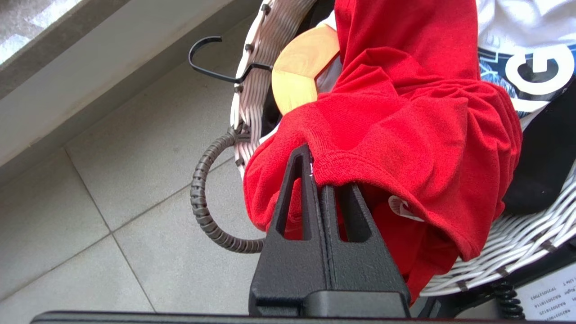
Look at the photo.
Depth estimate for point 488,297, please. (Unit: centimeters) 34.3
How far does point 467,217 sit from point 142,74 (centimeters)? 61.0
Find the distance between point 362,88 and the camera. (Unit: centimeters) 24.6
